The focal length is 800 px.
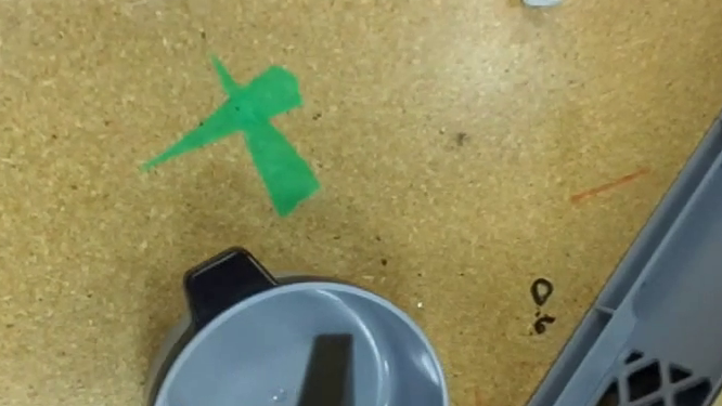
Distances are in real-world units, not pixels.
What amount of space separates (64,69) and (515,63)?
207mm

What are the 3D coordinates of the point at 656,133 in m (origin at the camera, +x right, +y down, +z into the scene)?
(0.163, -0.038, 0.432)

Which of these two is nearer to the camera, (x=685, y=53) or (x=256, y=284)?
(x=256, y=284)

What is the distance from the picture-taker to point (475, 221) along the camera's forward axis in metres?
0.40

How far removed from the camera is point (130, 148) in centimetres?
34.5

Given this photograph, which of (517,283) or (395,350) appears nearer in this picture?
(395,350)

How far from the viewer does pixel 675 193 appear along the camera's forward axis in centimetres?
43.3

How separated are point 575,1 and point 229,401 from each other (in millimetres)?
261

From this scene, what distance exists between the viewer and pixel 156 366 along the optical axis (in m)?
0.35

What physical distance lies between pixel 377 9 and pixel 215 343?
16.9cm

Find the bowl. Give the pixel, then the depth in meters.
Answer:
[415, 331], 0.348 meters

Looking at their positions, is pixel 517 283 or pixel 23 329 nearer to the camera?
pixel 23 329

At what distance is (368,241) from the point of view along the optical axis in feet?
1.25

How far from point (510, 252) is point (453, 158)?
5.9 cm

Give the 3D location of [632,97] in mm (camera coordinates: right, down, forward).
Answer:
(147, -57, 426)

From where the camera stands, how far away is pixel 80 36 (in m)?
0.34

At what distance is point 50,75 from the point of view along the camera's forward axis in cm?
33.3

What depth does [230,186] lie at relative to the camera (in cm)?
35.9
